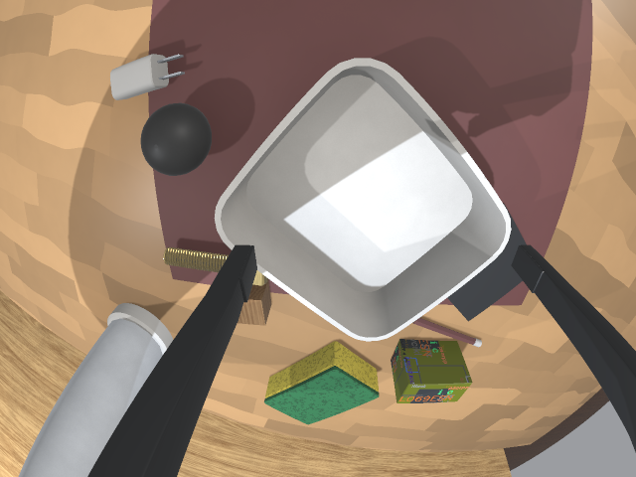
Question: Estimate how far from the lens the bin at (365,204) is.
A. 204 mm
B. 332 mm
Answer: A

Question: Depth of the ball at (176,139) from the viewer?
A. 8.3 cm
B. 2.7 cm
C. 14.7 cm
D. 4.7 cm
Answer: C

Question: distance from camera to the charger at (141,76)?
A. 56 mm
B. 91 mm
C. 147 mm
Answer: C

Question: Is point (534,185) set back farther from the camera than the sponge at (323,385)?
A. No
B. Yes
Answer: A

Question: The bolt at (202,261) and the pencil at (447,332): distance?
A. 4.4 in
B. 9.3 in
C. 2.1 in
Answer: B

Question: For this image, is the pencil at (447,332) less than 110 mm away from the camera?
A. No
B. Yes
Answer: A

